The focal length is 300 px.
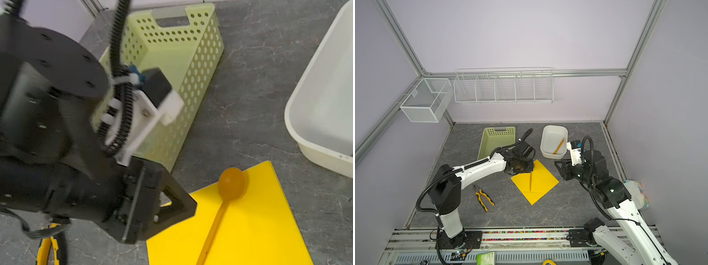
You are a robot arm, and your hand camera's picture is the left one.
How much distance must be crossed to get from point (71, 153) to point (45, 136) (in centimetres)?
2.6

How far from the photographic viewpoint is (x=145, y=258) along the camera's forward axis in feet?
1.374

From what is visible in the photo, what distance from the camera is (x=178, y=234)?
415 mm

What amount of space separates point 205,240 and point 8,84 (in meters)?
0.301

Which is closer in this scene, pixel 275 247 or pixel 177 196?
pixel 177 196

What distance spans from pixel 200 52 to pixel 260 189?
229 mm

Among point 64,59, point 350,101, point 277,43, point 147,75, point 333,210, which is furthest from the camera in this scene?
point 277,43

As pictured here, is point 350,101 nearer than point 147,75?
No

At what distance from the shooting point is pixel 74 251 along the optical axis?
48.1cm

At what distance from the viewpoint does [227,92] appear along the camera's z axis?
51.5cm

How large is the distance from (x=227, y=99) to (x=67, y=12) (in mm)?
607

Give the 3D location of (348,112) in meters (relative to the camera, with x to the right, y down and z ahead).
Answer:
(0.230, -0.024, 0.399)

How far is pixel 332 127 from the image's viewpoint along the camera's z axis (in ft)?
1.303

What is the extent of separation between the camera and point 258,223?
37.4cm

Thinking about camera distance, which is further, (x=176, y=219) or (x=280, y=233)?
(x=280, y=233)

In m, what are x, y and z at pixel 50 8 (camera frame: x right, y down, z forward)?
(-0.338, -0.311, 0.839)

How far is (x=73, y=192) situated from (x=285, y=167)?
28.3 cm

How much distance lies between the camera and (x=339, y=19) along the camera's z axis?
40.7 cm

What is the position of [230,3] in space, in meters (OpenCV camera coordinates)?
(0.114, -0.251, 0.643)

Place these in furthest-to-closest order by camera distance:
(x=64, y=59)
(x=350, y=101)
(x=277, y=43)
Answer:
(x=277, y=43) → (x=350, y=101) → (x=64, y=59)

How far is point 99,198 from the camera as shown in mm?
245

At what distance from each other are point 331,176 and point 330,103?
104 millimetres

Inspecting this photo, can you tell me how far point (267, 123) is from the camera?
44.8 centimetres
